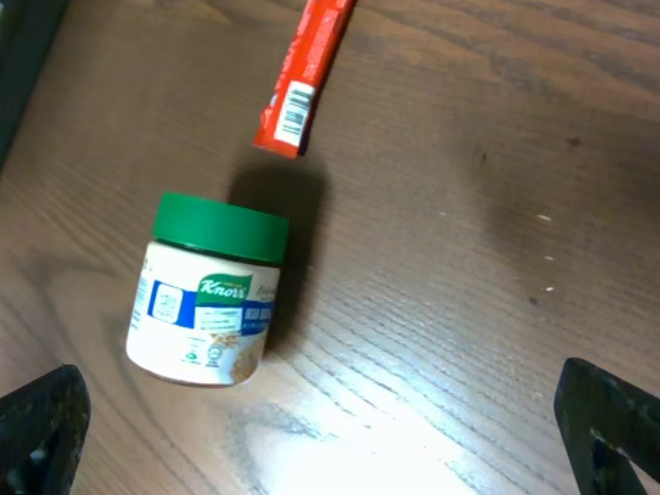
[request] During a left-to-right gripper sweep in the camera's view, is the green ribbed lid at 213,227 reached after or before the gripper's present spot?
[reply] Before
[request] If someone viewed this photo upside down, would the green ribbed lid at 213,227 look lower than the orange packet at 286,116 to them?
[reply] No
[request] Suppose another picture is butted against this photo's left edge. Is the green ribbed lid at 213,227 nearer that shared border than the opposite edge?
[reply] Yes
